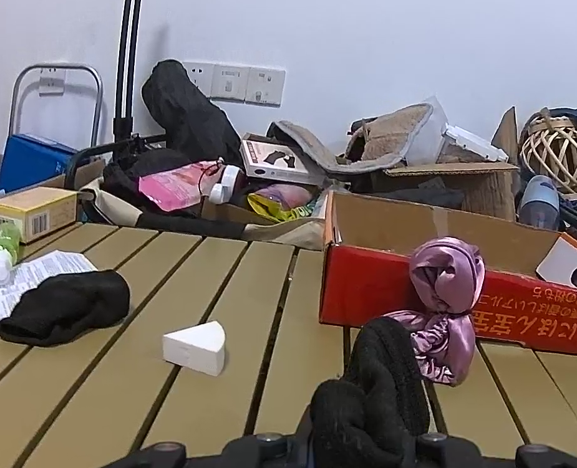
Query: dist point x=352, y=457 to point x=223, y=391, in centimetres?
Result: About 20.5 cm.
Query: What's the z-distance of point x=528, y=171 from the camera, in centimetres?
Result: About 96.8 cm.
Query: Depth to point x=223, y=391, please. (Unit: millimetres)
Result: About 289 mm.
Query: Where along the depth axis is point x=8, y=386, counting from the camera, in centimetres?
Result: About 25.8 cm.
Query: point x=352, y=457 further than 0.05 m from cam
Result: Yep.
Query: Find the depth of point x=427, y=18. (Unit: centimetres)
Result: About 100.8 cm.
